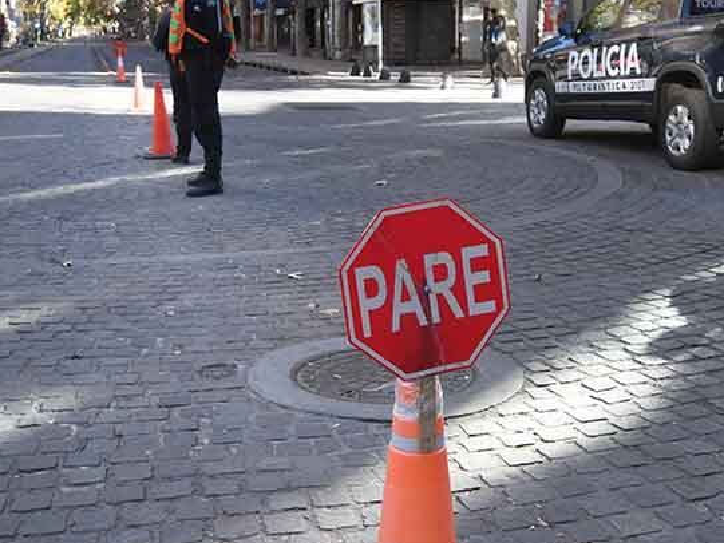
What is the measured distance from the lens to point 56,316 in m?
5.88

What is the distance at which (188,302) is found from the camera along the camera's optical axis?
6133 millimetres

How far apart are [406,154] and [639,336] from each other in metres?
6.94

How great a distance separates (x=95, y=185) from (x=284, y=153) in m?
2.97

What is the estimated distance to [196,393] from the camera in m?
4.67

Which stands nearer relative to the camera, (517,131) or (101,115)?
(517,131)

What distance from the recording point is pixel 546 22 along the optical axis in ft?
110

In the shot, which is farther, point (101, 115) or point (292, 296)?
point (101, 115)

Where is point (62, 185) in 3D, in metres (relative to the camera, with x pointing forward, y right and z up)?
(10.18, -2.79, 0.80)

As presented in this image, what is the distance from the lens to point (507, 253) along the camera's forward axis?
23.8 feet

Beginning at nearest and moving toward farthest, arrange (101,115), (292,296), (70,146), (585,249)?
(292,296)
(585,249)
(70,146)
(101,115)

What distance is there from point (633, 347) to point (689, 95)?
19.6 ft

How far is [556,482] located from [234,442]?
121cm

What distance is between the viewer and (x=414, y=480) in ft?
9.49

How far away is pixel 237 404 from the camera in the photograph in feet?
14.9

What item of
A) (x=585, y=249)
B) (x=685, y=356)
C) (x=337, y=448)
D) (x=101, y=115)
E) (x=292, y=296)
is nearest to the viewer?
(x=337, y=448)

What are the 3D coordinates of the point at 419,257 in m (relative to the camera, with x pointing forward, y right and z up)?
(2.80, 0.15, 0.04)

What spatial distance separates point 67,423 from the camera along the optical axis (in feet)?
14.3

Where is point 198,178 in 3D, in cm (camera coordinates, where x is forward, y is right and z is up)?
(967, -144, 82)

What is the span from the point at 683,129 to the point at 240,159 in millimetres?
4687

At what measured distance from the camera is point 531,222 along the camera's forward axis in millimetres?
8350

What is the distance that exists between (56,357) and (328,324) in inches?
54.5

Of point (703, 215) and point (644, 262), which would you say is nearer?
point (644, 262)
